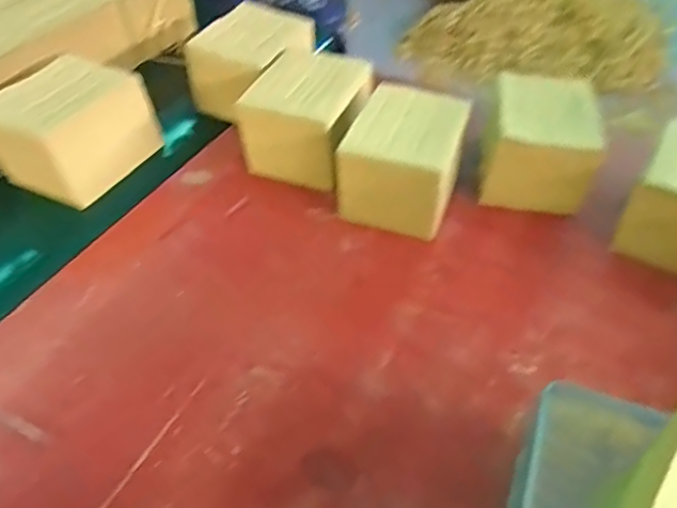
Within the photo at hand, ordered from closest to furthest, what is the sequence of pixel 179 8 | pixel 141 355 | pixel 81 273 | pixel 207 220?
pixel 141 355 → pixel 81 273 → pixel 207 220 → pixel 179 8

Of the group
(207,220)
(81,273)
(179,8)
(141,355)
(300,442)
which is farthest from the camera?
(179,8)

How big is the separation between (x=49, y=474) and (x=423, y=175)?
448mm

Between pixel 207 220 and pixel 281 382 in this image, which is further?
pixel 207 220

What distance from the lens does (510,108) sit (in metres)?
0.759

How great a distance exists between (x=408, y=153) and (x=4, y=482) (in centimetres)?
48.6

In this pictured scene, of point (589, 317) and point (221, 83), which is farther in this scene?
point (221, 83)

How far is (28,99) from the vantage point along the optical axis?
72.1cm

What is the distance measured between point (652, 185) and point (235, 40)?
0.576m

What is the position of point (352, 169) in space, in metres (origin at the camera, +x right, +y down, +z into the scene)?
(0.016, -0.094, 0.683)

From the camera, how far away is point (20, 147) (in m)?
0.724

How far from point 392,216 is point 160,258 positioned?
27.2 cm

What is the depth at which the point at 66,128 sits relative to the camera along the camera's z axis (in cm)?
73.0

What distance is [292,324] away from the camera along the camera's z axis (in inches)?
25.13

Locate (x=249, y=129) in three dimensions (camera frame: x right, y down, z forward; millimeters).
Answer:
(-112, -156, 773)

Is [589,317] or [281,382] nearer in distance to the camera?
[281,382]

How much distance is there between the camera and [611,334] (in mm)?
632

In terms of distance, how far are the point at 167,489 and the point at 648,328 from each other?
0.493 metres

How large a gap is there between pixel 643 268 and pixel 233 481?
509 millimetres

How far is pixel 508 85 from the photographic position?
775mm

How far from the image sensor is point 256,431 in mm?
545

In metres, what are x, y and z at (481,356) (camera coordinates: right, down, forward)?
(0.142, 0.102, 0.612)

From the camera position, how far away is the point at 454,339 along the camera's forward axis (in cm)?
62.8
